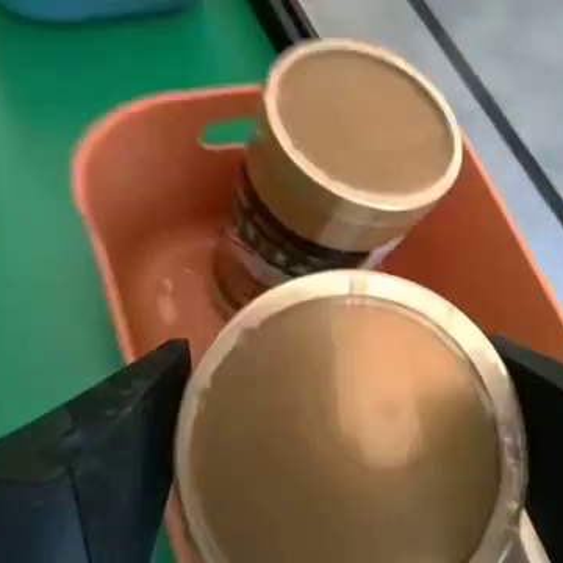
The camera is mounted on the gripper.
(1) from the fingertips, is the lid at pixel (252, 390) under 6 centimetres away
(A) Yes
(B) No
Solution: A
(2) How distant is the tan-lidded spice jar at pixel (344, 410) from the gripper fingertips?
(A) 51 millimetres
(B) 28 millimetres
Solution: B
